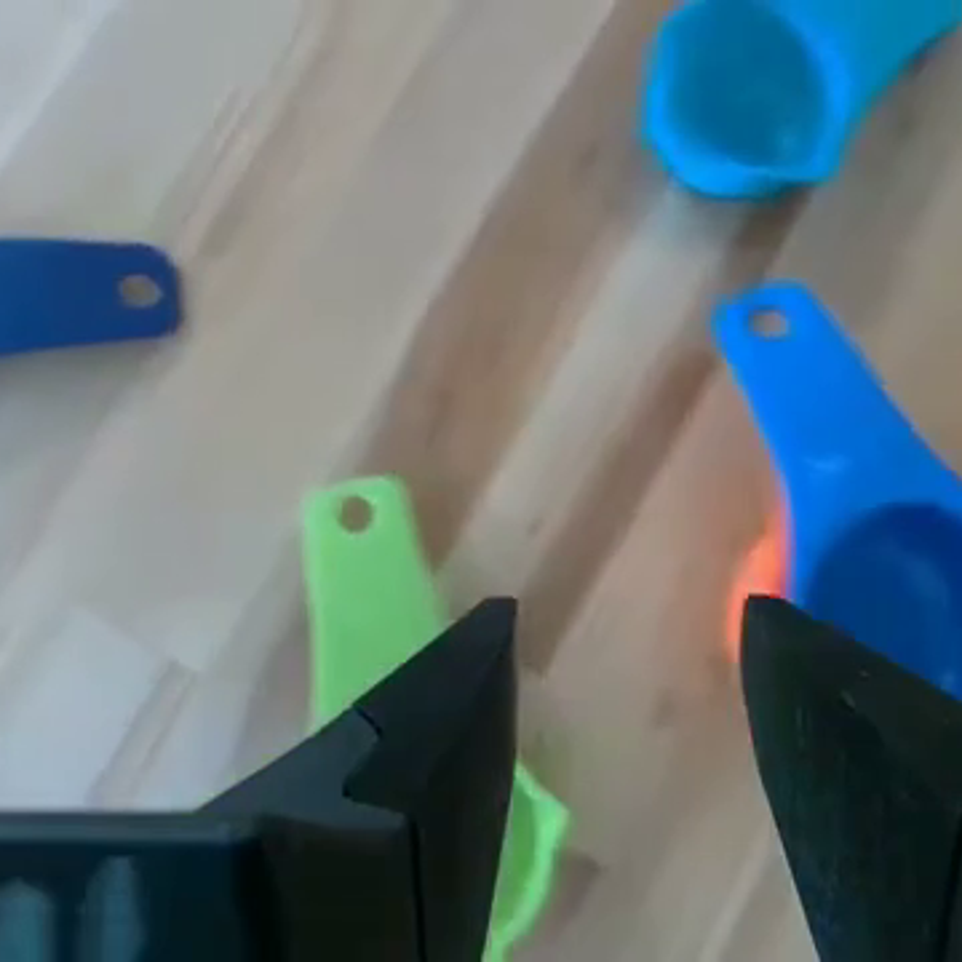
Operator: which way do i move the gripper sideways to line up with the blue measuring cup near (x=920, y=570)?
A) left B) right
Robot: B
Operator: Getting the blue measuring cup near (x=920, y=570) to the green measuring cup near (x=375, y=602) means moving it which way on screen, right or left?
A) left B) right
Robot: A
